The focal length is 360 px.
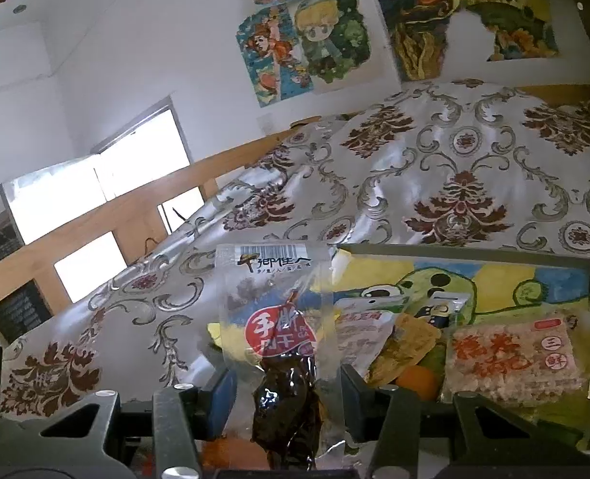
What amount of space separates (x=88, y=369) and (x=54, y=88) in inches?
102.56

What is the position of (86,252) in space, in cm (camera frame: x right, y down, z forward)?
(-40.3, 1.4, 61.7)

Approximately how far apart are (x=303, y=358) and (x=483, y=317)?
10.44 inches

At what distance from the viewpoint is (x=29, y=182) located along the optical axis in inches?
57.66

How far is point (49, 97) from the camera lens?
6.606 ft

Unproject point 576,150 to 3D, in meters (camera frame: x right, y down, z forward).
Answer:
(0.475, -0.170, 0.461)

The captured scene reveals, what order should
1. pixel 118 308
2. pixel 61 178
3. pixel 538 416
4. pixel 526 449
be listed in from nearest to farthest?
pixel 526 449
pixel 538 416
pixel 118 308
pixel 61 178

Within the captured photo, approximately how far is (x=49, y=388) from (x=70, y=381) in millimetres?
33

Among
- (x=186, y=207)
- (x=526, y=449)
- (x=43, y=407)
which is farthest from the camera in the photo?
(x=186, y=207)

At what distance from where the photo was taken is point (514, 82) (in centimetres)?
85.9

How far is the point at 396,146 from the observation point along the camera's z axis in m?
0.661

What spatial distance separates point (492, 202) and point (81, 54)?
2.390 metres

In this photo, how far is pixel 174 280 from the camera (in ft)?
1.592

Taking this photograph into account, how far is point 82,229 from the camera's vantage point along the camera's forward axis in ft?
1.902

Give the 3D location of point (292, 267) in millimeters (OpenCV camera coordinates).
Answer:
(-1, 12, 150)

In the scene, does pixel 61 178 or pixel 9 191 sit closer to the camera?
pixel 9 191

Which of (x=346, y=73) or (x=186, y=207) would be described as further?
(x=346, y=73)

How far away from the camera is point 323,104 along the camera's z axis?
1221 millimetres

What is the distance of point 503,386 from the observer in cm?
18.0

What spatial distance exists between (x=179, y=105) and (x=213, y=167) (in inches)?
34.84

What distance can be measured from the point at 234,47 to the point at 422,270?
1.252 m

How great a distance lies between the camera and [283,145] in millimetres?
1002

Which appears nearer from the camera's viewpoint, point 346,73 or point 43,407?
point 43,407
